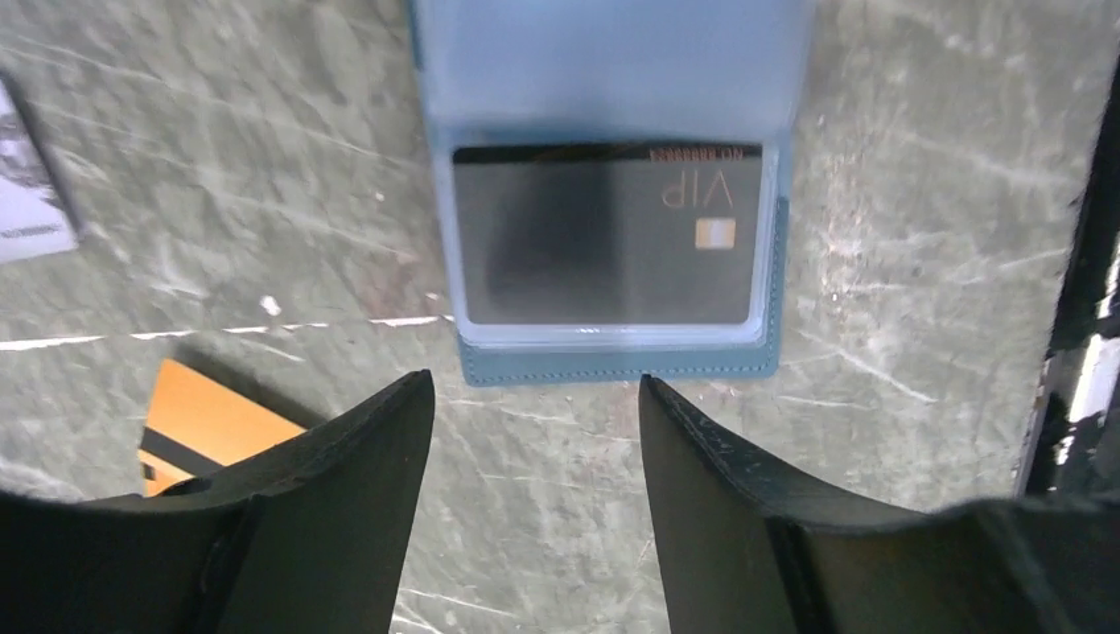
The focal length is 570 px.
Hey, how wide's the dark card seen at x=608, y=230? [inches] Leave out the unit. -> 2.1
What distance separates the white VIP card seen at x=36, y=227 from the dark card seen at x=608, y=230? [inches] Leave out the unit. -> 7.8
Please, the length of the dark card seen at x=608, y=230? [inches] Leave out the unit. -> 3.3
